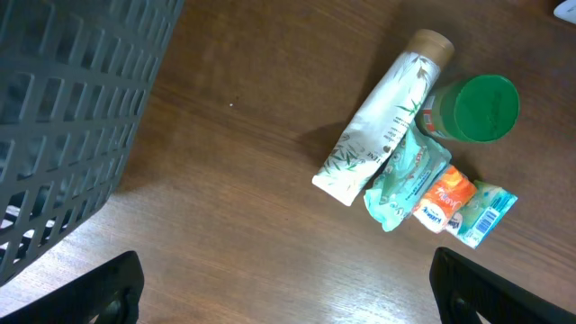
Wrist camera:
- Along the approach direction, how far is the blue-green packet seen at (418, 161) past the fingertips?
a. 149 mm
b. 99 mm
c. 226 mm
d. 341 mm
- c.
- Find the left/right offset of the blue-green packet seen at (418, 161) relative to the tips of the gripper.
a. right 147 mm
b. left 147 mm
- a.
- What's the end-effector-frame vertical offset between the gripper's line and the grey basket seen at (83, 46)?
a. down 59 mm
b. up 59 mm
- b.
- Should the end effector go left or right so it's aligned with the lid seen at (487, 107)?
a. left
b. right
- b.
- Does the grey basket seen at (83, 46) lie on the left-hand or right-hand side of the gripper?
a. left
b. right
- a.
